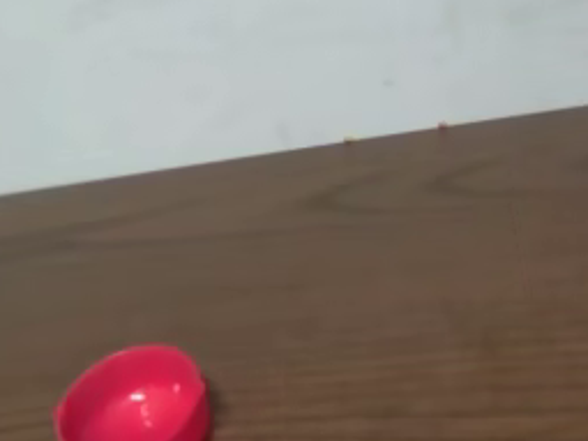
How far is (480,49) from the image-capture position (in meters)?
0.58

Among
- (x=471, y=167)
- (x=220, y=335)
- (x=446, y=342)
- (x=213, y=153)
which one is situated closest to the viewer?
(x=446, y=342)

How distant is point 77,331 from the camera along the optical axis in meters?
0.45

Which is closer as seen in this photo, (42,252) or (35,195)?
(42,252)

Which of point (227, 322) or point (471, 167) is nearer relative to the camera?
point (227, 322)

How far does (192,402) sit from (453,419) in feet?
0.39

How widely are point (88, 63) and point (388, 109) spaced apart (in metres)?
0.23

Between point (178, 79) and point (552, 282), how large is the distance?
34.0 centimetres

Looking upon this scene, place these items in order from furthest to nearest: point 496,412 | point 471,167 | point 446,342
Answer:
point 471,167
point 446,342
point 496,412

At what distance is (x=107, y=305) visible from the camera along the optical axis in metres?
0.47

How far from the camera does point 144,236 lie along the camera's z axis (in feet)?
1.78

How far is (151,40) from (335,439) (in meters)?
0.37

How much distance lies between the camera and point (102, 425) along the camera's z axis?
1.158 ft

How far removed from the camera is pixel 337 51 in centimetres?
58.5

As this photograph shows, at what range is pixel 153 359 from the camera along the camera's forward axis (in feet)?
1.19

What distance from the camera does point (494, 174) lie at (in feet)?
1.70

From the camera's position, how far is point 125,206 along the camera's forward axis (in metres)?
0.59

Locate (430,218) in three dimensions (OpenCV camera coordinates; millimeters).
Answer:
(89, -1, 483)

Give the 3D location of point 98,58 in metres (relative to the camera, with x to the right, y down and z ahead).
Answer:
(-0.148, -0.123, 0.599)

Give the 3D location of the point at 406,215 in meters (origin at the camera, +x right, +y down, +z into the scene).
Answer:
(0.075, -0.003, 0.490)

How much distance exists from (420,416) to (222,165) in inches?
13.48

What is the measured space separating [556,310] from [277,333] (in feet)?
0.49

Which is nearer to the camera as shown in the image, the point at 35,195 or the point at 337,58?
the point at 337,58
